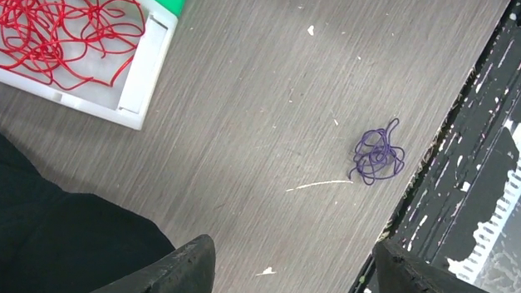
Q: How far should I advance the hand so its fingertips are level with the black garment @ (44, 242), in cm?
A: 4.5 cm
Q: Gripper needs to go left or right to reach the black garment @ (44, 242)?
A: left
